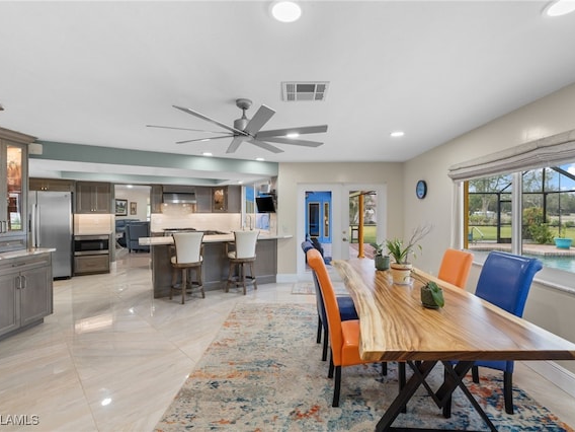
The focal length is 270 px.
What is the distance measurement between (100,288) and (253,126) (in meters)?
4.76

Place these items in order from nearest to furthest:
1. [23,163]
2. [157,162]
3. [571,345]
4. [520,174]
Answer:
[571,345], [520,174], [23,163], [157,162]

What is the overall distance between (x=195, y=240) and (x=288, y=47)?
11.0 feet

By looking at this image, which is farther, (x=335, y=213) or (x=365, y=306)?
(x=335, y=213)

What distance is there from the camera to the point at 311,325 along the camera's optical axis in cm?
347

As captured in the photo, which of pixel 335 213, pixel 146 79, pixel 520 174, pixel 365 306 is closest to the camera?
pixel 365 306

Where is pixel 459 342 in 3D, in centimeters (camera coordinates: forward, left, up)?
(134, -85, -63)

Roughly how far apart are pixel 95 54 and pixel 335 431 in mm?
2938

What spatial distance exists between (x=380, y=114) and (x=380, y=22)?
1.46 meters

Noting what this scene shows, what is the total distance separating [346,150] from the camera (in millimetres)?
4567

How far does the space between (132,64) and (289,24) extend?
1.19 meters

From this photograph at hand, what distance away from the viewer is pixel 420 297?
6.50 feet

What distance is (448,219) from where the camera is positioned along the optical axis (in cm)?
396

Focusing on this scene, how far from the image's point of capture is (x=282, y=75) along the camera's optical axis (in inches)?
82.4

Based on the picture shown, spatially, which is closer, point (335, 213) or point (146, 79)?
point (146, 79)

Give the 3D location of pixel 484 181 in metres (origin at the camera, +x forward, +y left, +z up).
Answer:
(3.46, -2.53, 0.45)

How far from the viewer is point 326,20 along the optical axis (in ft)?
4.94

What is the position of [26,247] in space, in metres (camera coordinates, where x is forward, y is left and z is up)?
(3.56, 3.33, -0.41)

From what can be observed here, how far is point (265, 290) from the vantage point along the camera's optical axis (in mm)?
5091

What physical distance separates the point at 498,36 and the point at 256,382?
9.76 feet

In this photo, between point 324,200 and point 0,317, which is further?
point 324,200

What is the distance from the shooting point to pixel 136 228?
9.25 m

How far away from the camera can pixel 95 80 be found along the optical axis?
221 cm
